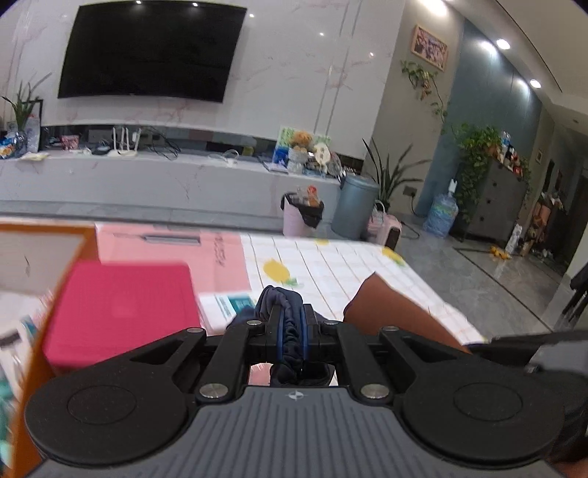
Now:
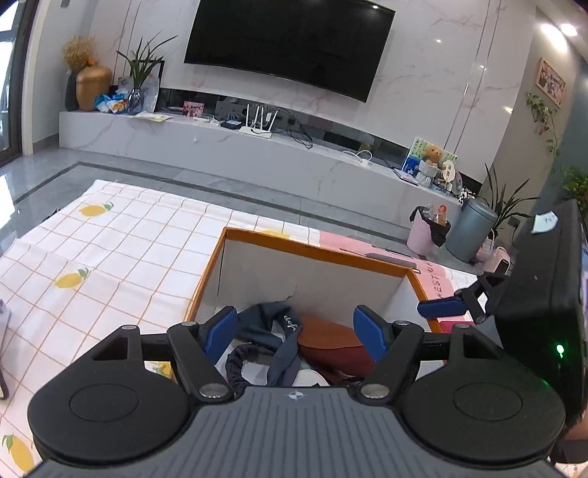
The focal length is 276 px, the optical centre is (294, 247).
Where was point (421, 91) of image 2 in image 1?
[281, 80]
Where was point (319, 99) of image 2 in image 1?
[179, 110]
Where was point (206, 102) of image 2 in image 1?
[80, 133]
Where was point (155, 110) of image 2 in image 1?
[39, 150]
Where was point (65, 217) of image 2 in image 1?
out of view
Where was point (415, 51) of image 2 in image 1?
[272, 43]
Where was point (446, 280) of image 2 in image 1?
[238, 247]
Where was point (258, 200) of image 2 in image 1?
[129, 219]
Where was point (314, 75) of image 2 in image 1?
[170, 87]
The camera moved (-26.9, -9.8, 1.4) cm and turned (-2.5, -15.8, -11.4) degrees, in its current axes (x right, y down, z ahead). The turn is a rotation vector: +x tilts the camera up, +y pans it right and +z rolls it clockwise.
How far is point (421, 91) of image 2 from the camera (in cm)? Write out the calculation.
In image 1: (281, 80)
Lens distortion: too large to triangulate
Depth ≈ 145.6 cm
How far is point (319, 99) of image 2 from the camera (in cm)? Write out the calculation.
In image 1: (179, 110)
Lens distortion: too large to triangulate
Depth ≈ 155.9 cm
